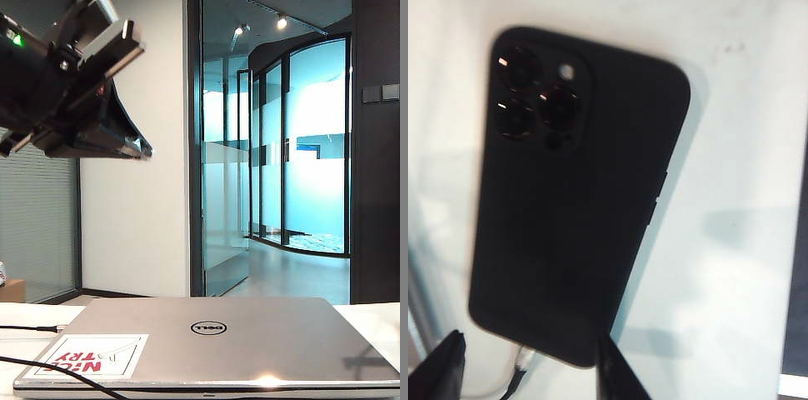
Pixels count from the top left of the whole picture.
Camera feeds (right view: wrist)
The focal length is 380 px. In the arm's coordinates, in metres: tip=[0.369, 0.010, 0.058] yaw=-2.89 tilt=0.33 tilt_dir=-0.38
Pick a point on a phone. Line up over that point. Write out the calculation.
Phone: pixel (575, 201)
Going straight down, the gripper lands at: (600, 219)
Gap right in the picture ≈ -0.012 m
Gap up in the picture ≈ 0.007 m
Picture right, in the arm's axes = (cos(yaw), sin(yaw)) = (cos(-2.89), sin(-2.89)) = (-0.969, -0.249)
Picture up, in the arm's axes = (-sin(yaw), cos(yaw)) = (0.249, -0.969)
Move = gap right × picture right + gap up × picture up = -0.012 × (-0.969, -0.249) + 0.007 × (0.249, -0.969) = (0.013, -0.004) m
Target = tip + move = (0.369, 0.010) + (0.013, -0.004) = (0.382, 0.006) m
Distance to move = √(0.013² + (-0.004)²) = 0.014 m
Already lined up (within 0.02 m)? 0.014 < 0.02, so yes
